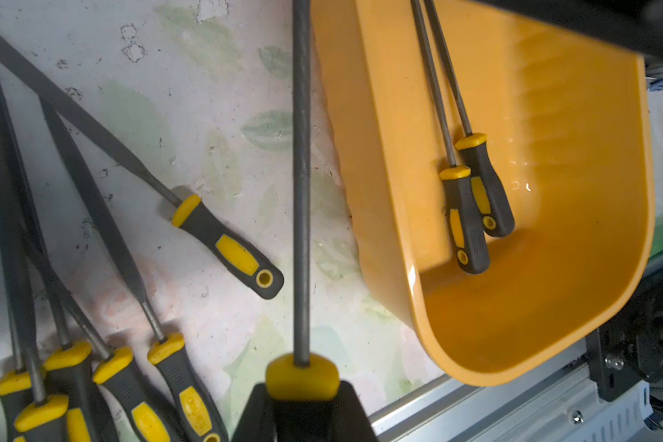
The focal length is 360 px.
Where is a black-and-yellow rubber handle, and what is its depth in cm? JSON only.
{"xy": [243, 259], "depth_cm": 16.5}
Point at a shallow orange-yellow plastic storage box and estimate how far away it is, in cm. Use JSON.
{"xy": [552, 88], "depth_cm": 21.9}
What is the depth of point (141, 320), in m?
0.167
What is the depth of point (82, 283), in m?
0.157
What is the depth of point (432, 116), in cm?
21.7
